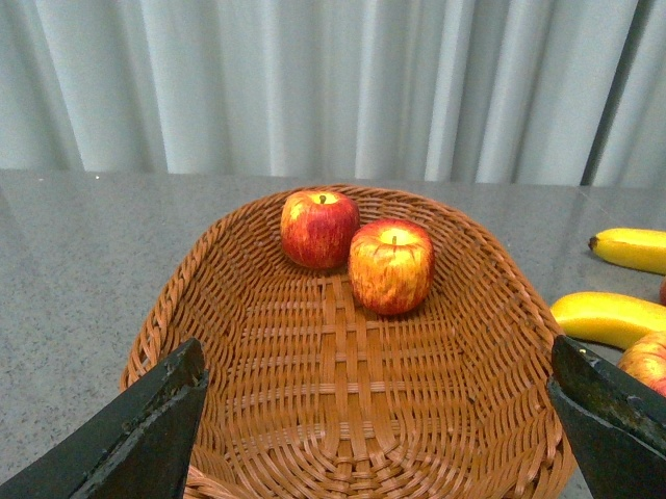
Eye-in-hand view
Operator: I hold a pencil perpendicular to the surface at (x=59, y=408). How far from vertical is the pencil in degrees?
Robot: 0 deg.
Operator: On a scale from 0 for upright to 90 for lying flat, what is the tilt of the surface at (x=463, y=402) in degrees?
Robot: 82 deg.
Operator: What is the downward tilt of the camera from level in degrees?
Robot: 29 deg.
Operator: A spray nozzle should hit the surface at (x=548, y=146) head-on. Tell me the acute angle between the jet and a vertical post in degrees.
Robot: 89 deg.
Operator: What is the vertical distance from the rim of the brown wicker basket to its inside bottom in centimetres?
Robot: 5.7 cm.
